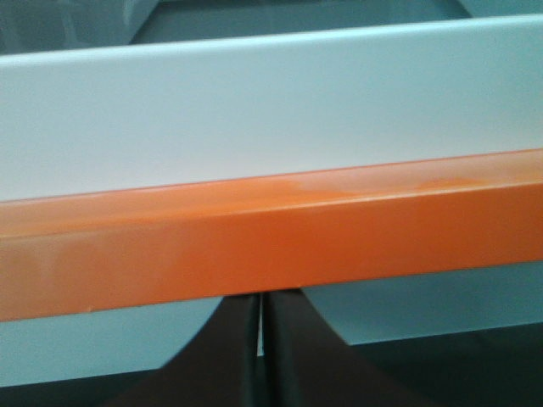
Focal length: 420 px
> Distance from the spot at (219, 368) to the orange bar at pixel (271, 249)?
They're about 0.035 m apart.
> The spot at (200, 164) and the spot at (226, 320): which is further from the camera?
The spot at (200, 164) is further.
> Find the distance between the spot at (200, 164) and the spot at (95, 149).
Around 0.029 m.
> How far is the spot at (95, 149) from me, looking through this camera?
It's about 0.114 m away.
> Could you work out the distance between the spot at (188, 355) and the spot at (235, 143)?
Estimated: 0.060 m.
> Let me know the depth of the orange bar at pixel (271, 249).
Maybe 0.098 m.
